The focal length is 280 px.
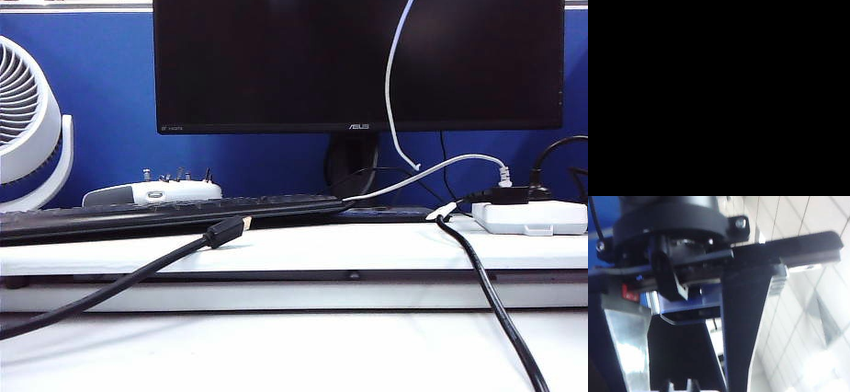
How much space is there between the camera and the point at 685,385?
0.393 m

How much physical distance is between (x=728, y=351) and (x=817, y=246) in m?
0.064

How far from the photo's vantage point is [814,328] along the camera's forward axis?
10.461ft

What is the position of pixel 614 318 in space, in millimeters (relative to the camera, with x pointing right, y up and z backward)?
(-49, -12, -128)

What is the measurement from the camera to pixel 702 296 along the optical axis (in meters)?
0.207

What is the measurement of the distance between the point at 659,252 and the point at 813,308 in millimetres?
3155

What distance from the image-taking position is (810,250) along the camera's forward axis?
0.429 feet

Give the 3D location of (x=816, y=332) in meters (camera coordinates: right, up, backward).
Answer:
(1.077, -0.419, -3.145)

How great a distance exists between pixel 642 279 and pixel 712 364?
281 millimetres

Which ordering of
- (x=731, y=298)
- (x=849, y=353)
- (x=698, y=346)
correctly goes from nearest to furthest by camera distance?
(x=731, y=298) → (x=698, y=346) → (x=849, y=353)

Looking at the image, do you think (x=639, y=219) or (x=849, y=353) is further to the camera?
(x=849, y=353)

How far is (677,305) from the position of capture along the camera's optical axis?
8.43 inches

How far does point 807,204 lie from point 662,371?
2647 millimetres

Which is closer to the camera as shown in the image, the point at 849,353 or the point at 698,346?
the point at 698,346

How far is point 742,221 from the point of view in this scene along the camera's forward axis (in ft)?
0.465

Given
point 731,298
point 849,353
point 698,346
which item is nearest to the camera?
point 731,298

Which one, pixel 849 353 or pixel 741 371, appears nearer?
pixel 741 371

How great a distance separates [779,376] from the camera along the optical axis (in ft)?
15.663

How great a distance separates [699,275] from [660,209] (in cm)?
3.9

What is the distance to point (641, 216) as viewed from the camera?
0.128m

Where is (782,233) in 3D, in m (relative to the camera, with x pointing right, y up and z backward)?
(0.767, 0.740, -3.368)

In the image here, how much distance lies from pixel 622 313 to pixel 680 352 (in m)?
0.287

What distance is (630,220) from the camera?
12.9 cm
